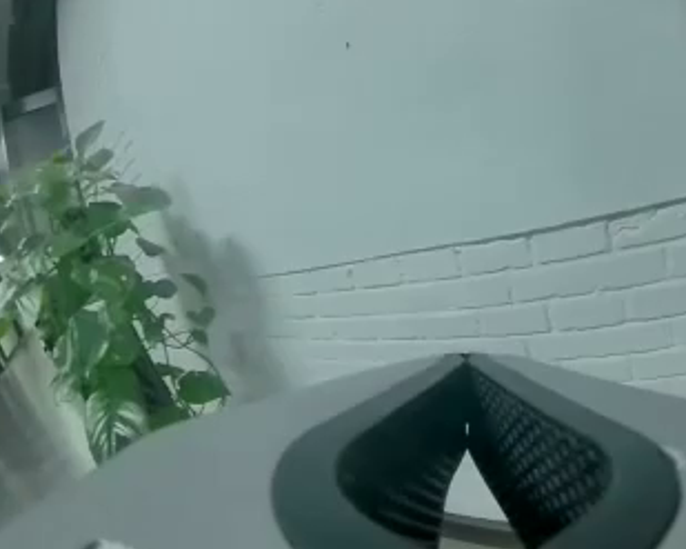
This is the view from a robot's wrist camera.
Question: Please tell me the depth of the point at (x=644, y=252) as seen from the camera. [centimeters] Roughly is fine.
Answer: 33

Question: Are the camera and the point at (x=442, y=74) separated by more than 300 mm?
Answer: Yes.

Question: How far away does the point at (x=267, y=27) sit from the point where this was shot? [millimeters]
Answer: 548

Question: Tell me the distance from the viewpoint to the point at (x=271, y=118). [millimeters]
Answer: 629

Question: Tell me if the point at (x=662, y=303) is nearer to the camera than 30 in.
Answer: Yes.

